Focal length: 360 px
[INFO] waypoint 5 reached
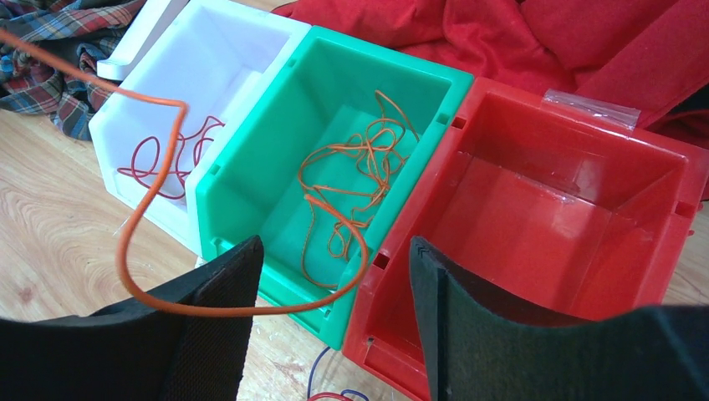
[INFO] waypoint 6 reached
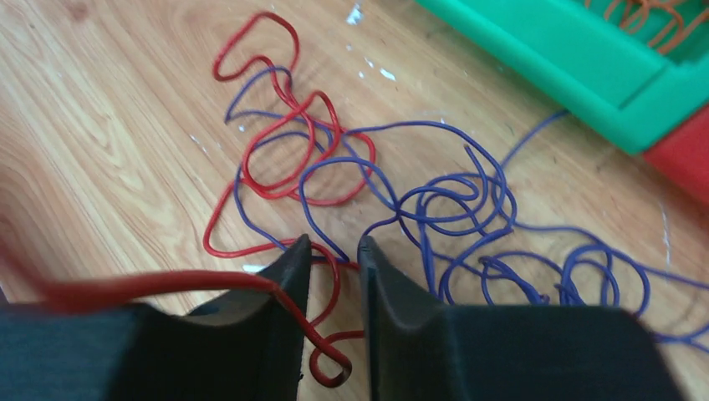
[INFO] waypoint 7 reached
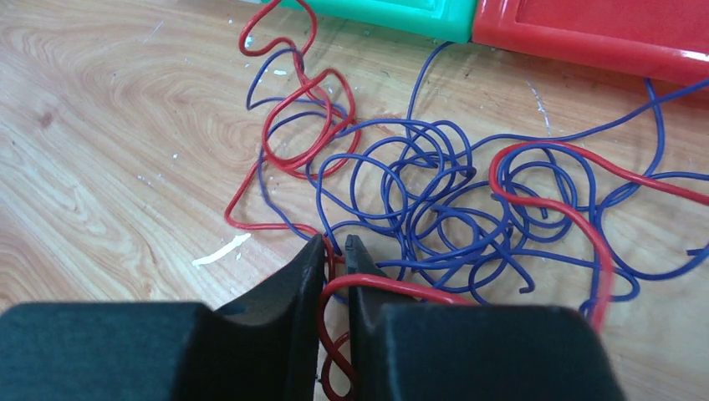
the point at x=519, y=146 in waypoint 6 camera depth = 0.162 m.
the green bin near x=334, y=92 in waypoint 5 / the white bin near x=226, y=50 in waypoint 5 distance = 0.121 m.
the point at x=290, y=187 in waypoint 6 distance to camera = 0.169 m.
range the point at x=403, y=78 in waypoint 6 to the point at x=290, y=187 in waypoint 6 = 0.078 m.
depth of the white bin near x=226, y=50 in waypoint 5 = 0.331 m.
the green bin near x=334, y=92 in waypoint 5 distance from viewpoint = 0.292 m.
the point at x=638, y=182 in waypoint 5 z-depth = 0.200 m.
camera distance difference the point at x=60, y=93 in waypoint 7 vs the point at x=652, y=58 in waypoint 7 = 0.164 m.
